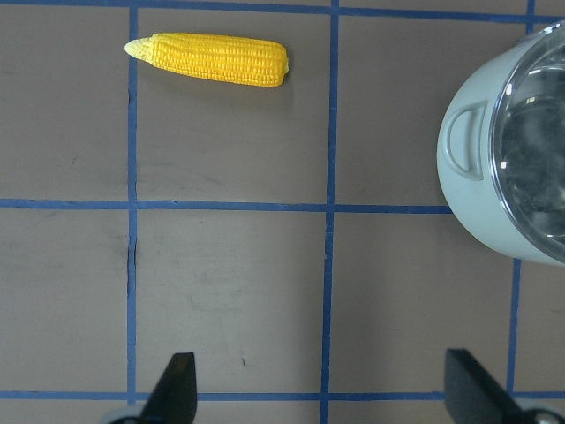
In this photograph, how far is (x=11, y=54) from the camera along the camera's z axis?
47.9 centimetres

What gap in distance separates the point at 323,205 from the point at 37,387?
41.7 centimetres

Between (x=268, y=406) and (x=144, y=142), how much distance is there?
36.1 cm

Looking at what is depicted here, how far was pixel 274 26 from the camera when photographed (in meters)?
0.49

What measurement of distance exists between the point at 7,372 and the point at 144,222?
0.25 metres

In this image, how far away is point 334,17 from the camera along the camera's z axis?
49.4 cm

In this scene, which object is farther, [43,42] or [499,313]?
[499,313]

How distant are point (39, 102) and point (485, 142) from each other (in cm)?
49.3

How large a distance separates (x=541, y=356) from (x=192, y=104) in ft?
1.79

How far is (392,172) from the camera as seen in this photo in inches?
19.86

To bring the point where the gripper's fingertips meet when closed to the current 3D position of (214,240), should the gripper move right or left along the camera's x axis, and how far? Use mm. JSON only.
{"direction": "left", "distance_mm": 100}

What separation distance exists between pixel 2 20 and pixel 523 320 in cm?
73.5

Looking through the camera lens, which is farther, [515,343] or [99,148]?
[515,343]

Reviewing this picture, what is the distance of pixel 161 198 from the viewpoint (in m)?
0.49

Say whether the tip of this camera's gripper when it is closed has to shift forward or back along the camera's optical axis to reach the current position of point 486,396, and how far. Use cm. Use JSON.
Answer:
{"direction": "back", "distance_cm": 4.6}

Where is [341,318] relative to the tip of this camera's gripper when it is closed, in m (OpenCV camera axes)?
(0.057, 0.076, 0.351)

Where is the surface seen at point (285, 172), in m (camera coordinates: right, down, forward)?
(-0.001, -0.047, 0.499)

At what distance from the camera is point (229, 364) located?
50.8 centimetres

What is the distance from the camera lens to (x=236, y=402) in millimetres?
511

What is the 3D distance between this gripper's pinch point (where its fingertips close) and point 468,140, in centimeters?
31.6

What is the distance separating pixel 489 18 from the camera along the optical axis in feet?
1.64

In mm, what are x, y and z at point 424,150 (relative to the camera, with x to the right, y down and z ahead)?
(170, -75, 505)

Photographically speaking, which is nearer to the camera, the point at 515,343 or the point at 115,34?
the point at 115,34

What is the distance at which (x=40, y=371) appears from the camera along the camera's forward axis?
0.50 meters

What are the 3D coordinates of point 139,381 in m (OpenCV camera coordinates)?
(-0.181, 0.210, 0.505)
